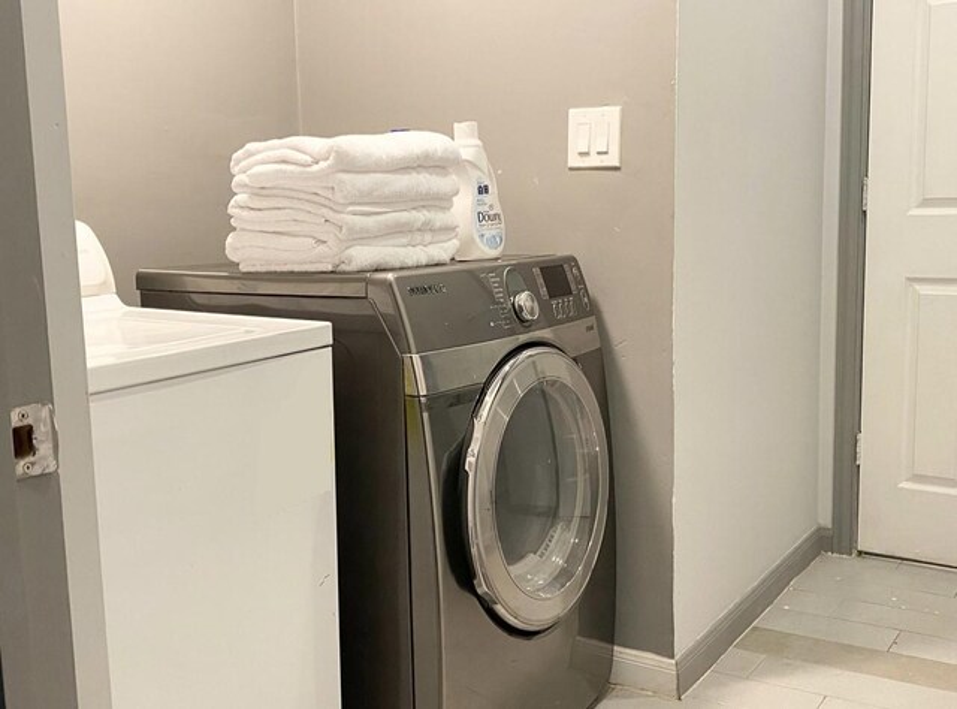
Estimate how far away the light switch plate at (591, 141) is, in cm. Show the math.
Edge pixels: (595, 106), (595, 169)
Physical size ~ 12.9 cm
Size in pixels = 169 - 106 = 63 px
Focal length ~ 1020 px
Distance from the camera = focal length * physical size / size in pixels = 1020 * 12.9 / 63 = 208.9 cm
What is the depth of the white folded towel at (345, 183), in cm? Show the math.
Edge pixels: (231, 184), (458, 188)
Physical size ~ 39.2 cm
Size in pixels = sqrt((458 - 231)**2 + (188 - 184)**2) = 227 px
Distance from the camera = focal length * physical size / size in pixels = 1020 * 39.2 / 227 = 176.1 cm
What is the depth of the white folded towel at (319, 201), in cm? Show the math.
Edge pixels: (231, 199), (451, 208)
Physical size ~ 38.9 cm
Size in pixels = sqrt((451 - 231)**2 + (208 - 199)**2) = 220 px
Distance from the camera = focal length * physical size / size in pixels = 1020 * 38.9 / 220 = 180.4 cm
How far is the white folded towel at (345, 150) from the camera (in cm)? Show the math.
Edge pixels: (229, 161), (458, 150)
Physical size ~ 39.4 cm
Size in pixels = sqrt((458 - 229)**2 + (161 - 150)**2) = 229 px
Distance from the camera = focal length * physical size / size in pixels = 1020 * 39.4 / 229 = 175.5 cm
